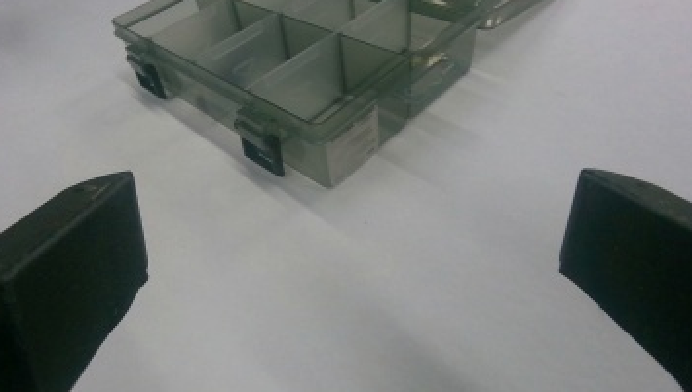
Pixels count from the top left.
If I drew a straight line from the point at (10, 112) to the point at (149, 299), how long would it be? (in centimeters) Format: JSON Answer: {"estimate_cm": 21.6}
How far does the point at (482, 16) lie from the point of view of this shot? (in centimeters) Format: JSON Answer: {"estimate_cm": 23.4}
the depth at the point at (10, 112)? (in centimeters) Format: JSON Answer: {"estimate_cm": 28.5}
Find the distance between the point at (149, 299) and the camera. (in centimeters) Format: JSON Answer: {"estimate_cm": 17.5}
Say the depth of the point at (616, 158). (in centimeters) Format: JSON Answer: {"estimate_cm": 20.0}
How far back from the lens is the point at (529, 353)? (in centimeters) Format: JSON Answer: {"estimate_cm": 14.6}
